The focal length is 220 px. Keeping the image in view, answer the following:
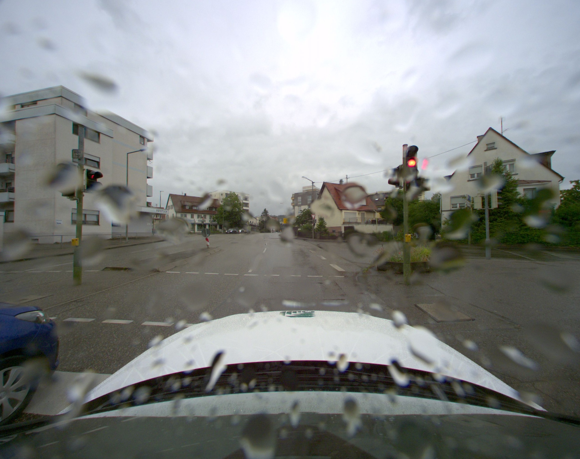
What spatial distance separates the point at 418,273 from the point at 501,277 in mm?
1935

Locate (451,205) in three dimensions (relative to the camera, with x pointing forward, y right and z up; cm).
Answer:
(2308, 1679, 236)

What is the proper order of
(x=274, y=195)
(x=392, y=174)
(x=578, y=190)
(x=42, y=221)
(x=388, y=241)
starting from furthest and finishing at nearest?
(x=274, y=195) > (x=578, y=190) > (x=42, y=221) > (x=388, y=241) > (x=392, y=174)

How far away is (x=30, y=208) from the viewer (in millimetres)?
20565

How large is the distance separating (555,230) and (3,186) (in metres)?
49.5

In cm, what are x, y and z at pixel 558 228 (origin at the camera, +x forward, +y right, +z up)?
(1633, 1989, 2)

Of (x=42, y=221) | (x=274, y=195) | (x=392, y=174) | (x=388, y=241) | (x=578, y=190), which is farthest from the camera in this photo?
(x=274, y=195)

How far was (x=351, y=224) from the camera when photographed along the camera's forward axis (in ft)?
101

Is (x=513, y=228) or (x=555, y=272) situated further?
(x=513, y=228)

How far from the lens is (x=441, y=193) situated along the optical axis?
23685mm

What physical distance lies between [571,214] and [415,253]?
1904 cm

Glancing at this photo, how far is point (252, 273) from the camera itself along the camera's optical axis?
753 centimetres

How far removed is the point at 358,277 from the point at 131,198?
109 feet

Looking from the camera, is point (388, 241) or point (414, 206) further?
point (414, 206)

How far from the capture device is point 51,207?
20.0 meters

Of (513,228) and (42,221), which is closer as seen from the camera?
(513,228)

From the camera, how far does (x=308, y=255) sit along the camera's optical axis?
493 inches

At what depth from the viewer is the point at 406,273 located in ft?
21.1

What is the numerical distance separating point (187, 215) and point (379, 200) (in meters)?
59.4

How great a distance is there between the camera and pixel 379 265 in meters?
7.29

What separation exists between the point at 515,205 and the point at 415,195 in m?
22.1

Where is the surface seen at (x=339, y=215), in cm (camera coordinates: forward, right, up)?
(3306, 688, 183)

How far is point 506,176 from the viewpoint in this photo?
18685 mm
